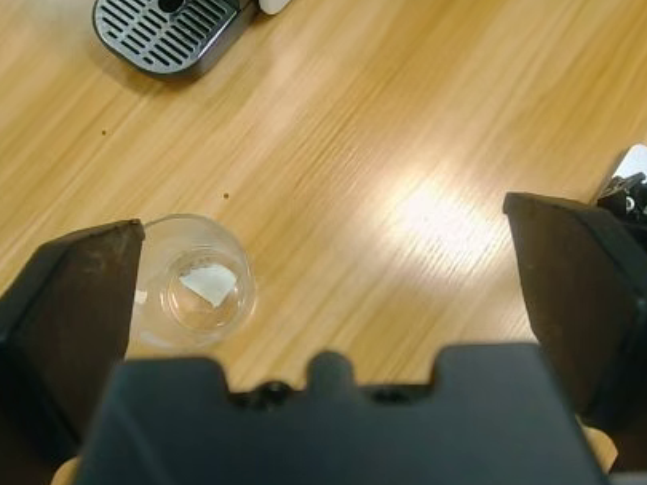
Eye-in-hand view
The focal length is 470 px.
From the lens, point (641, 324) is about 7.4 cm away.
From the lens, point (210, 147) is about 34.5 cm away.
Point (411, 47) has a depth from the camera of 37.0 cm.
The camera's distance to point (505, 228) comes out to 34.9 cm.
Looking through the camera, point (497, 90) is about 36.8 cm away.
The camera is separated from point (29, 21) by 35.2 cm.
Point (210, 147) lies at a distance from point (29, 21) of about 16.6 cm.
